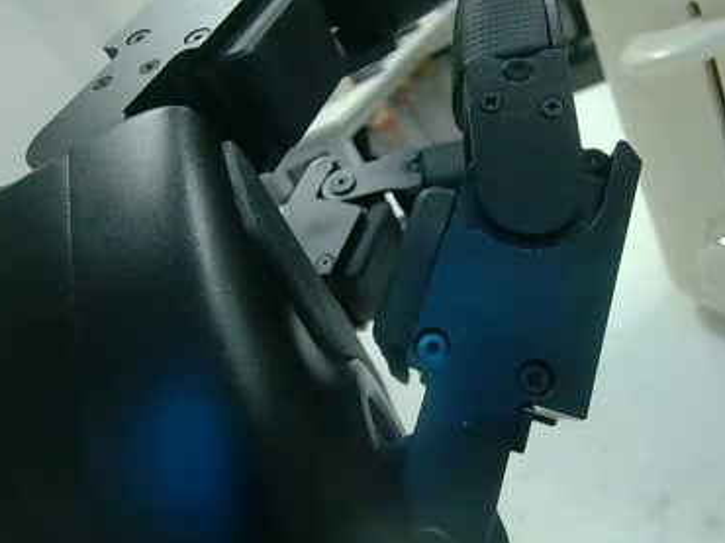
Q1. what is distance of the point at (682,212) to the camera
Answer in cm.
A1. 20.8 cm

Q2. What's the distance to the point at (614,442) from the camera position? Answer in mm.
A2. 218 mm

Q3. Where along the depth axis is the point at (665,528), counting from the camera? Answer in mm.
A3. 180 mm

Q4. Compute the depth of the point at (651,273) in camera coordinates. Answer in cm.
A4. 28.6 cm

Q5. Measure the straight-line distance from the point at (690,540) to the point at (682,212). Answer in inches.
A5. 4.4 in

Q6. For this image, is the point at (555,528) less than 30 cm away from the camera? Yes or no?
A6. yes

